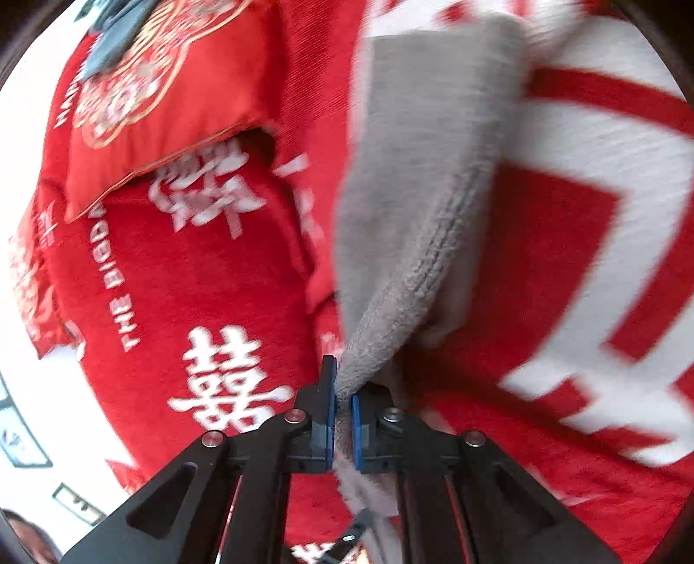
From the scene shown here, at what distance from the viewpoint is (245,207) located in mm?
316

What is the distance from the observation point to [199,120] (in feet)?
0.643

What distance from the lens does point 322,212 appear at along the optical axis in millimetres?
237

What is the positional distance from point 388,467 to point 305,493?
0.592m

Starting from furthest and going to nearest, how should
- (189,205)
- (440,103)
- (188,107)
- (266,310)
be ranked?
(266,310), (189,205), (188,107), (440,103)

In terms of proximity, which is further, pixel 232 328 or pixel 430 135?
pixel 232 328

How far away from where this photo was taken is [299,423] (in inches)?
2.88

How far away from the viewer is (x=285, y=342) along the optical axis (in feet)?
1.309

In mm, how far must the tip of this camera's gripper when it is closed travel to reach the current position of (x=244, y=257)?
273

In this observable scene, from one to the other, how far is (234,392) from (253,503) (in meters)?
0.397

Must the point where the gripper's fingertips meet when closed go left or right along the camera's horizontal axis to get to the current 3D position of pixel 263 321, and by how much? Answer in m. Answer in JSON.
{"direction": "left", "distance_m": 0.116}

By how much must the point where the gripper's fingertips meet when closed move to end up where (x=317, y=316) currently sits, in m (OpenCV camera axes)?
(-0.036, -0.005, 0.260)

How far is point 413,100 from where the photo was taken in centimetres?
6.7

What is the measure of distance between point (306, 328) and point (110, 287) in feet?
1.088

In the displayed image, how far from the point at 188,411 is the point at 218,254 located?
28.4 cm

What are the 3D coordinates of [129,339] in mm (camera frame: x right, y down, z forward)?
(-349, 73, 336)

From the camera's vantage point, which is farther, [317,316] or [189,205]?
[317,316]

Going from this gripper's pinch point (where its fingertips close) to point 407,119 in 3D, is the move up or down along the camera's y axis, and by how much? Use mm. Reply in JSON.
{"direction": "up", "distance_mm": 94}

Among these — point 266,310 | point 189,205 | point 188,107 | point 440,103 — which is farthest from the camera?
point 266,310

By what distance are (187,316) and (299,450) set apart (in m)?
0.365

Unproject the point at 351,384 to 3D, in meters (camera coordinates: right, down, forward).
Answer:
(0.003, 0.031, 0.091)

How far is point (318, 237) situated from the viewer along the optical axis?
0.279m

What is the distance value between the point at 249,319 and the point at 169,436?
0.971 feet

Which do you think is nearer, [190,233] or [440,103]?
[440,103]

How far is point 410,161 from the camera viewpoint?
0.077 m

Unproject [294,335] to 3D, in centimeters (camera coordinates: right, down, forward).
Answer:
(-7.2, 6.1, 40.3)

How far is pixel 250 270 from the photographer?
1.179 feet
